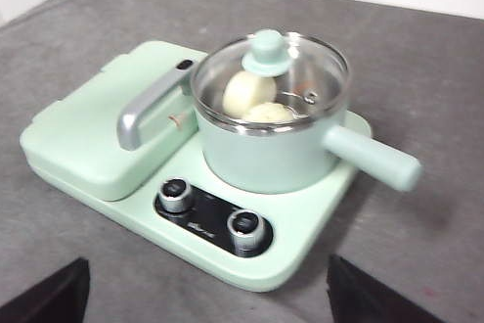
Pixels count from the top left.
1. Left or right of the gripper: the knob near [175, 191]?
Left
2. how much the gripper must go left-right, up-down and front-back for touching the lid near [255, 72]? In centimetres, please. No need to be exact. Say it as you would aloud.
Right: five centimetres; up: zero centimetres; forward: thirty-two centimetres
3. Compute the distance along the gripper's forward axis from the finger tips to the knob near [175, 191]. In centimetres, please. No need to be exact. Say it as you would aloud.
Thirty centimetres
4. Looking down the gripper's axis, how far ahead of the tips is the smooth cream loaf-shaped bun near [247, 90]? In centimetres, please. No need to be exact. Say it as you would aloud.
Thirty-five centimetres
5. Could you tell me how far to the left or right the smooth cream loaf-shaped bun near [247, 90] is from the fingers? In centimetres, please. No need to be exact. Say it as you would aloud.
Right: four centimetres
